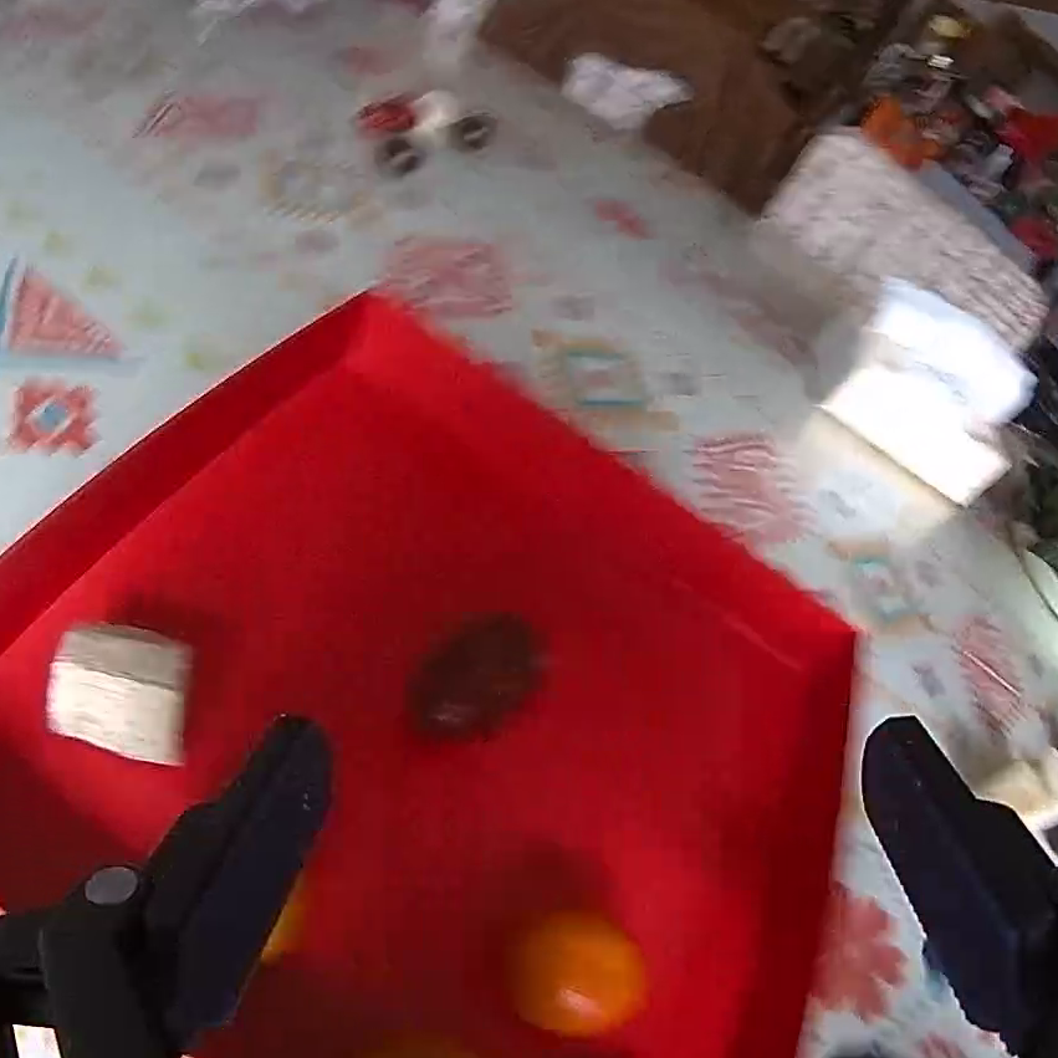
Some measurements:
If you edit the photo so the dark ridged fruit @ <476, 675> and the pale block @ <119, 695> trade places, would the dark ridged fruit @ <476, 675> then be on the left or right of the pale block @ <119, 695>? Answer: left
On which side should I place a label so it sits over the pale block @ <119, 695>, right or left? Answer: left
